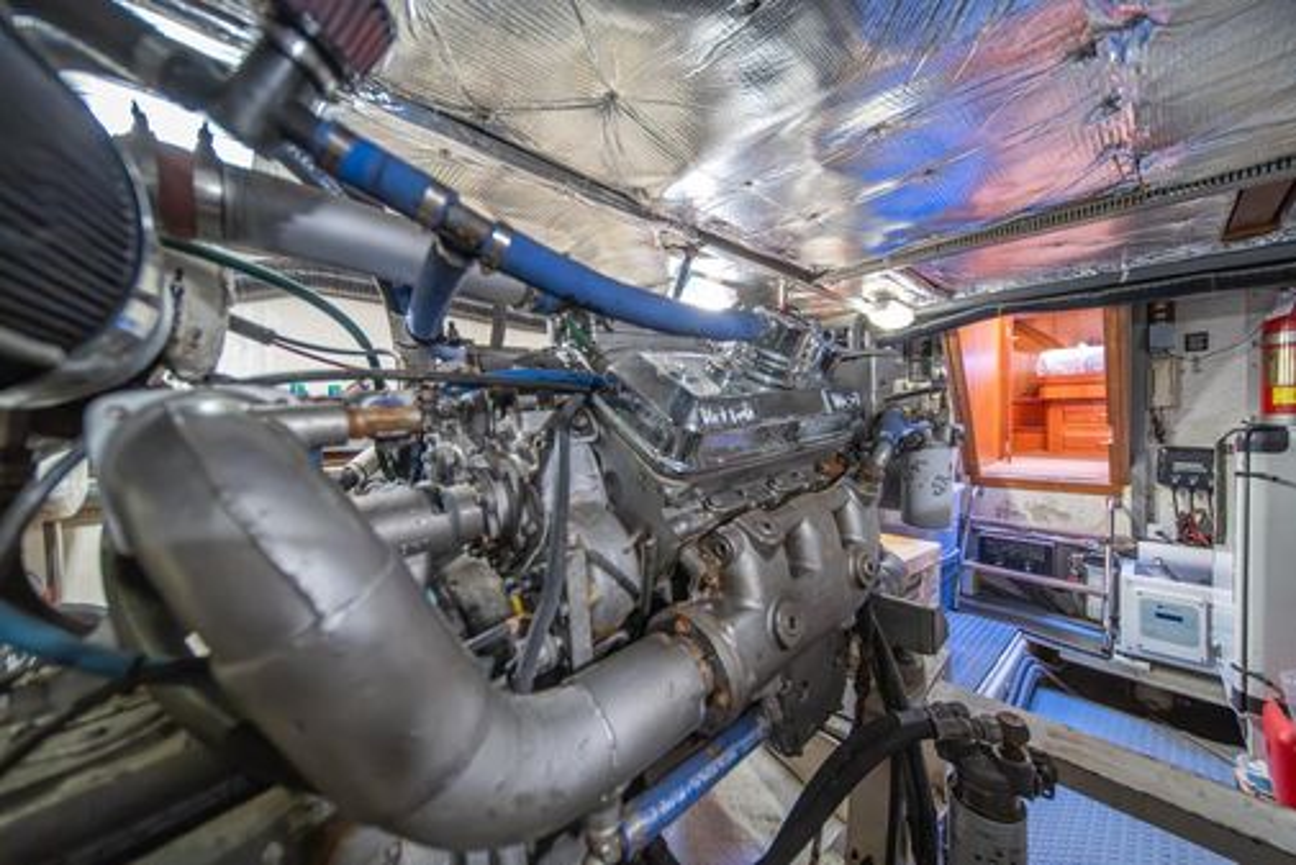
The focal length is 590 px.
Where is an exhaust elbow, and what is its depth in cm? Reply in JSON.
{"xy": [368, 642], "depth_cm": 44.2}
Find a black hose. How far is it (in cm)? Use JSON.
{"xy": [553, 555], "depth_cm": 73.6}
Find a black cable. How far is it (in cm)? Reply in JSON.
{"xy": [404, 378], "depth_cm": 74.5}
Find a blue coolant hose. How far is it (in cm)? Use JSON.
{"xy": [506, 245], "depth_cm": 68.0}
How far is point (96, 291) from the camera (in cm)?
49.4
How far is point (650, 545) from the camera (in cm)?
86.8
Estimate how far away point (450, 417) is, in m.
1.052
